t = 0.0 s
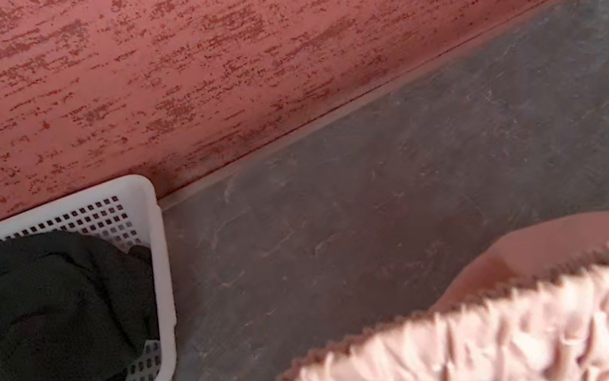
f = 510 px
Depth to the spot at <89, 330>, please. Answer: approx. 21.6 inches
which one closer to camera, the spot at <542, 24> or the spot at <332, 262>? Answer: the spot at <332, 262>
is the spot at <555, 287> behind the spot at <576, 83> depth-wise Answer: no
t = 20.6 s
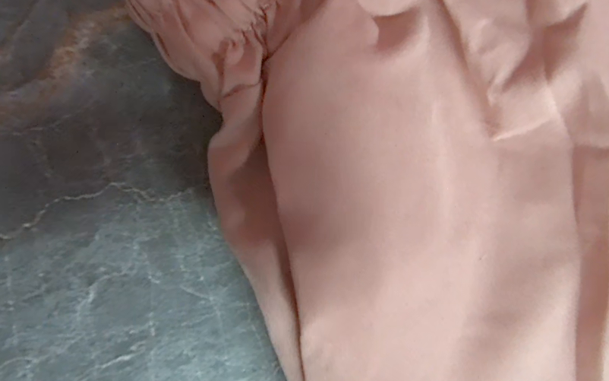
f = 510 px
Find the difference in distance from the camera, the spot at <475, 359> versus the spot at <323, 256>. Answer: approx. 0.9 inches
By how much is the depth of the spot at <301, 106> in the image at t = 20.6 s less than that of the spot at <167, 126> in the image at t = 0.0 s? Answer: 21.1 inches
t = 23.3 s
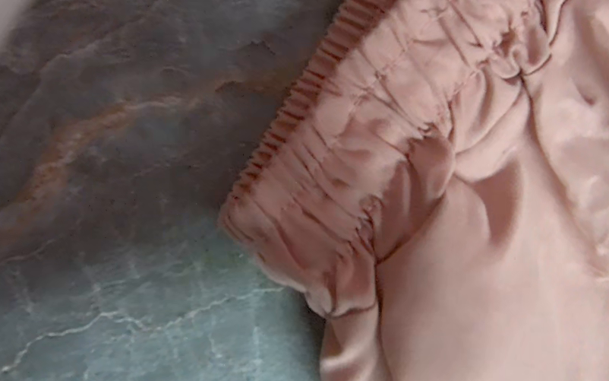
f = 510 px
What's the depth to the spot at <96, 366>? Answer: approx. 5.2 inches
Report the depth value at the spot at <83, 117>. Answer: approx. 4.9 inches
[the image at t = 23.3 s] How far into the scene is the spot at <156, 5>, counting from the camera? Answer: approx. 5.0 inches
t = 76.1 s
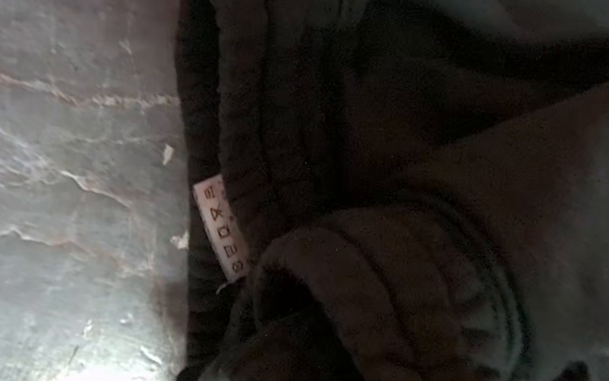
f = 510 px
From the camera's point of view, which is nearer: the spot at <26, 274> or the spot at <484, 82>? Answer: the spot at <26, 274>
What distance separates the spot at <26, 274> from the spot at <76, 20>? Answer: approx. 3.0 inches
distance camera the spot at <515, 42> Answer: approx. 7.5 inches
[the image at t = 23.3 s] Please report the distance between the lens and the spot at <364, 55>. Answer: approx. 5.2 inches
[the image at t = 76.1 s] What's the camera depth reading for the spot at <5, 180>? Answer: approx. 6.0 inches
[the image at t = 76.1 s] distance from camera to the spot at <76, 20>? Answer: approx. 5.9 inches
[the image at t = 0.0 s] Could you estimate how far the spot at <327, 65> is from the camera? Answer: approx. 28.6 inches
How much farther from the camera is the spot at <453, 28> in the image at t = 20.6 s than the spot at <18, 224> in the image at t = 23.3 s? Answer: 1.2 inches
